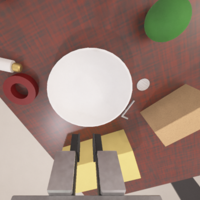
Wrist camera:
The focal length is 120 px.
Is the target, the box at (108, 144), left or right of where the fingers are? Tell me briefly.
Right!
Is the target, the ball at (167, 19), left or right of where the fingers are? Tell me briefly.
Right!
Is the target, the plug at (6, 65), left or right of where the fingers are? Tell me briefly.
Left!
Sideways, where's the bowl at (89, 87) compared to the fingertips (m)? Tell me briefly.
Something like 0.007 metres right.
What forward advance puts the fingertips level with the bowl at (89, 87) (m)? Tell me briefly.
Looks like 0.131 metres.
wrist cam: the plug at (6, 65) above or below the jaws' center line, how far
(in m) Tell me briefly.
Target offset 0.048 metres up.
